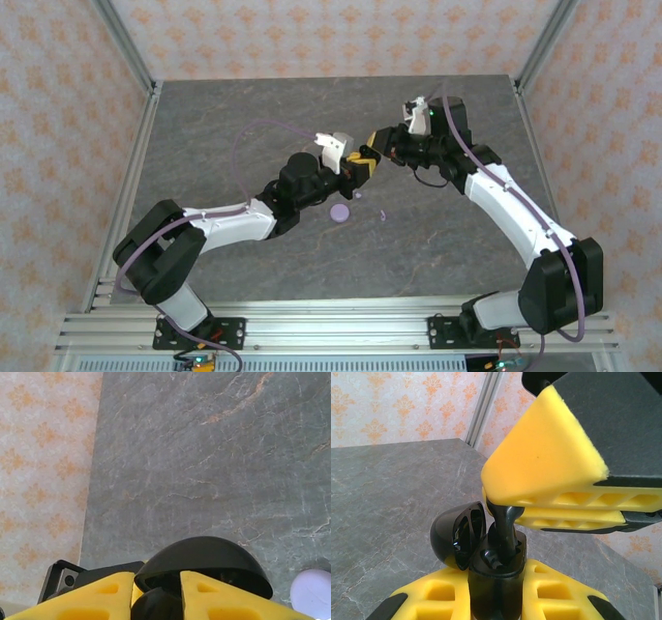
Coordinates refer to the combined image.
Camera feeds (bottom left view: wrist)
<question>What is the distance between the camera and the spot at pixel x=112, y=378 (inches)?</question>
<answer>Around 26.5 inches.</answer>
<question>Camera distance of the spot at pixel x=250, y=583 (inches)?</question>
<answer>That's 3.8 inches.</answer>
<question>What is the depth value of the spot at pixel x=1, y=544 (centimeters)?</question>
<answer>The spot at pixel x=1, y=544 sits about 71.3 centimeters away.</answer>
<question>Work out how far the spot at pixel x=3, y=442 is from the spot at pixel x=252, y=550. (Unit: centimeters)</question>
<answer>I'd say 58.4 centimeters.</answer>
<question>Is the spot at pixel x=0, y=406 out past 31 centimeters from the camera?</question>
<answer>yes</answer>
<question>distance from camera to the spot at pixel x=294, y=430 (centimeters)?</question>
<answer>Close to 32.0 centimeters.</answer>
